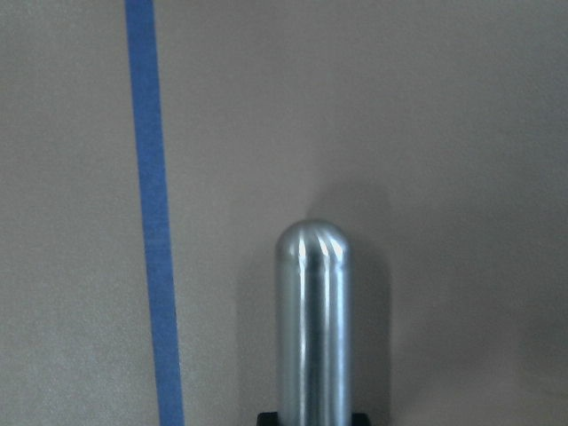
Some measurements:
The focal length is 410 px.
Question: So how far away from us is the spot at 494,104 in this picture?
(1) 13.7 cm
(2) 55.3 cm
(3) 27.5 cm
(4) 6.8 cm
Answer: 1

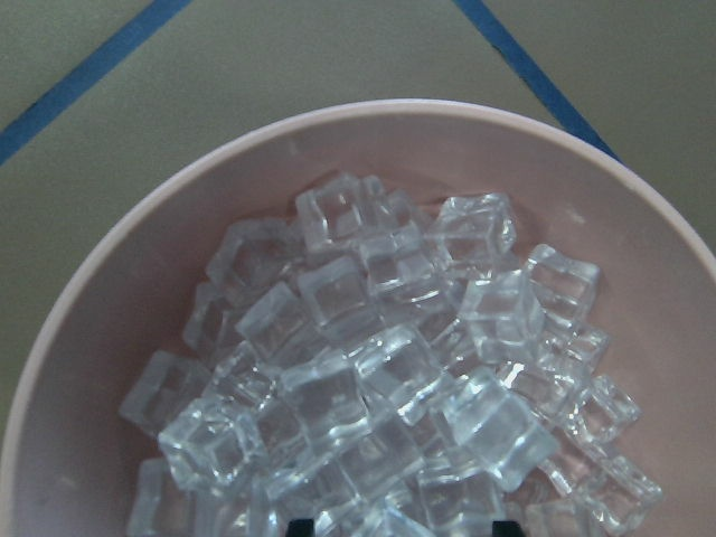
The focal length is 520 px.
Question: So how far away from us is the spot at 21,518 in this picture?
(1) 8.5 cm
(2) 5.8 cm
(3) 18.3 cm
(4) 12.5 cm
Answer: 4

